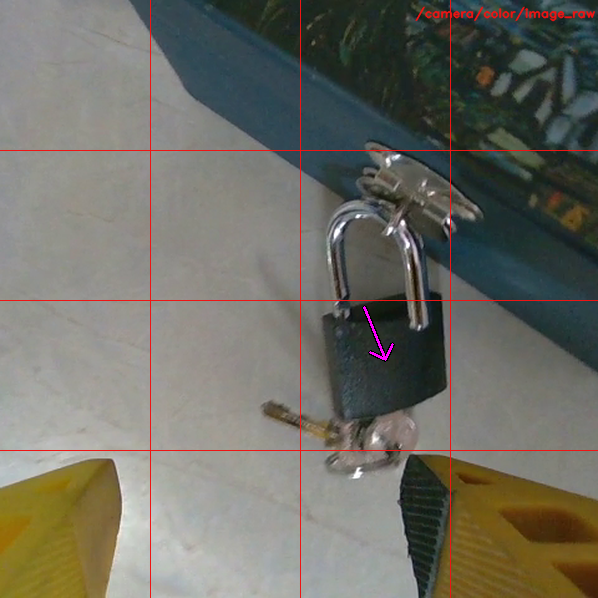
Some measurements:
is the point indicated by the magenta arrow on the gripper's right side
yes
